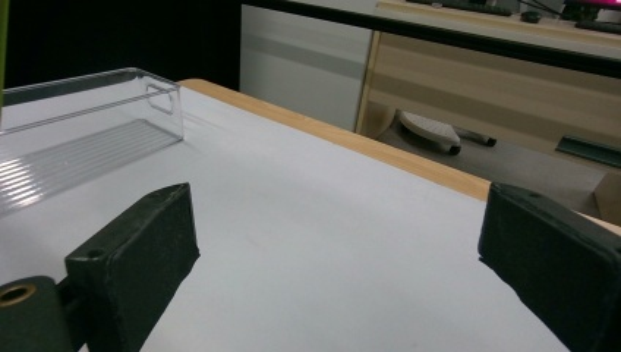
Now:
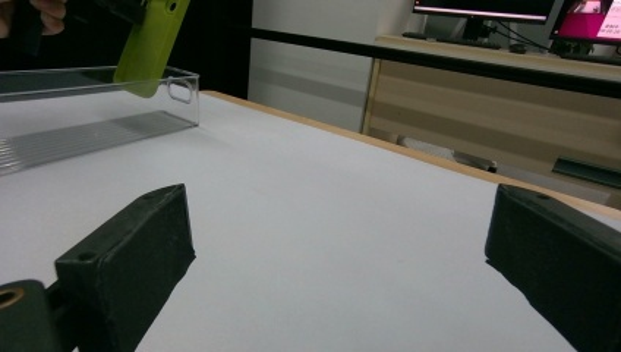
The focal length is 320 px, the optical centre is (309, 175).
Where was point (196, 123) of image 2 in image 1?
[181, 137]
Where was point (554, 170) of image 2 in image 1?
[557, 149]
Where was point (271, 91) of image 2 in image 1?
[265, 62]
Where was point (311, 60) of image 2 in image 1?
[306, 28]
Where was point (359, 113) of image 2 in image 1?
[357, 86]
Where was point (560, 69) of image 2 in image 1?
[573, 43]
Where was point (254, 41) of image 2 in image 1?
[244, 6]
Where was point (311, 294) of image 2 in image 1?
out of view
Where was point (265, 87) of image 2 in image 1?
[258, 57]
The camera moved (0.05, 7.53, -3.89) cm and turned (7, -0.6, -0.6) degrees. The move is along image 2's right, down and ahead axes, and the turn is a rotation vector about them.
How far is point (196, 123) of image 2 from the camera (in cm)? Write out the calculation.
Same point in image 1: (181, 137)
Lens distortion: small
Without the rotation = (181, 137) rotated by (-7, 0.6, 0.6) degrees = (186, 175)
Shift in y = 175 − 123 = 52 px
Pixels from centre = 175 − 175 = 0 px
Depth = (focal length × move down − pixels from centre × move ahead) ÷ shift = (320 × 7.53 − 0 × (-3.89)) ÷ 52 = (2409.6 − 0) ÷ 52 = 2409.6 ÷ 52 = 46.3 cm
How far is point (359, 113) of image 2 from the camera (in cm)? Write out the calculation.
Same point in image 1: (357, 86)
Lens distortion: small
Without the rotation = (357, 86) rotated by (-7, 0.6, 0.6) degrees = (360, 127)
Shift in y = 127 − 113 = 14 px
Pixels from centre = 127 − 175 = -48 px
Depth = (focal length × move down − pixels from centre × move ahead) ÷ shift = (320 × 7.53 − (-48) × (-3.89)) ÷ 14 = (2409.6 − 186.72) ÷ 14 = 2222.88 ÷ 14 = 158.8 cm
